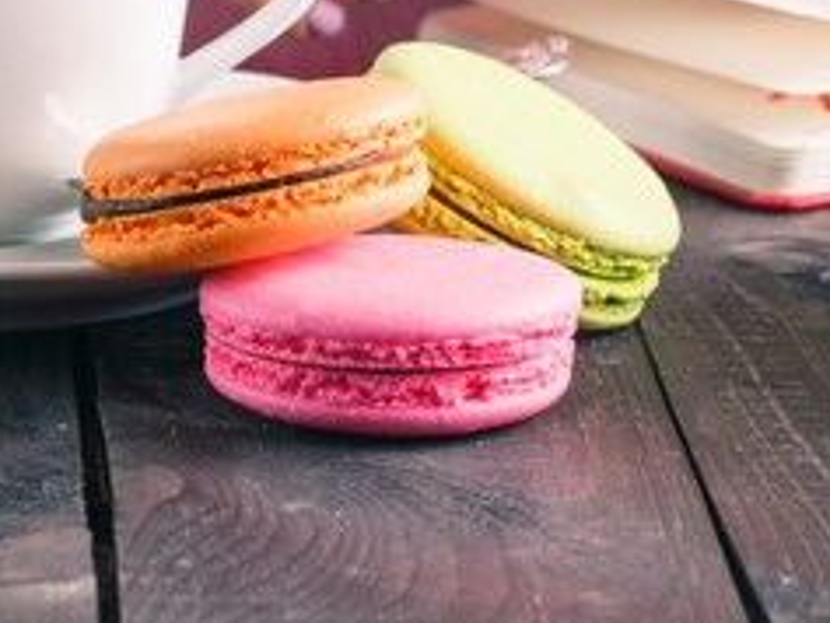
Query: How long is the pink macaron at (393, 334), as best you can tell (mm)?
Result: 48 mm
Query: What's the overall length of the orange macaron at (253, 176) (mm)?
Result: 46 mm
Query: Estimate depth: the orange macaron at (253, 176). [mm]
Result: 589 mm
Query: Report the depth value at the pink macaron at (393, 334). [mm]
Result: 574 mm
